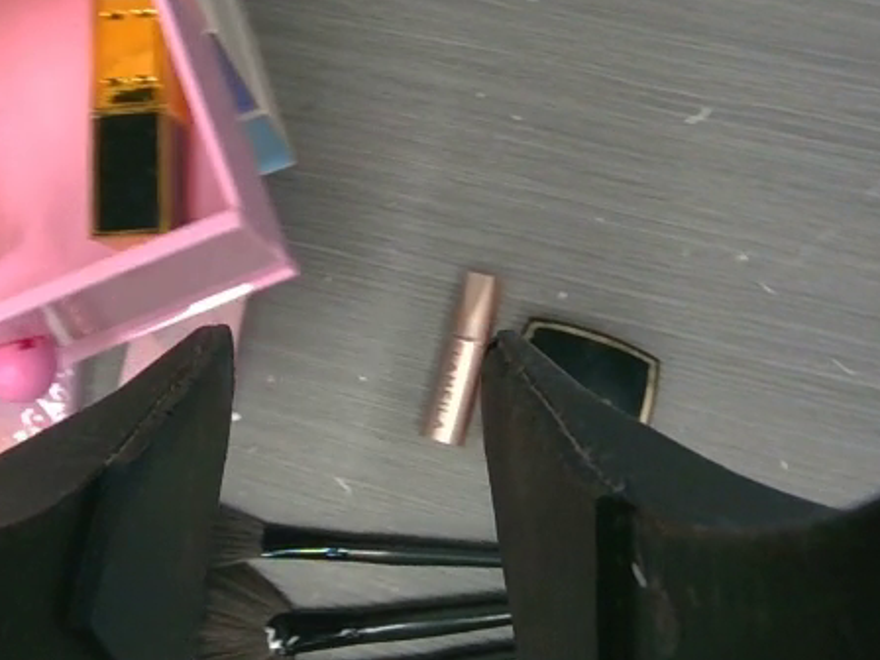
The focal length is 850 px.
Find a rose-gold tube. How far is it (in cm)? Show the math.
Location: (450, 401)
Opposite edges: (441, 443), (483, 273)
Apparent size = √((483 - 441)² + (443 - 273)²) = 175 px
Physical size ≈ 8.2 cm
Distance = focal length × physical size / apparent size = 850 × 8.2 / 175 = 39.8 cm
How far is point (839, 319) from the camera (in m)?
0.39
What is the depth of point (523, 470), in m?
0.11
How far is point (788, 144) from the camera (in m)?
0.41
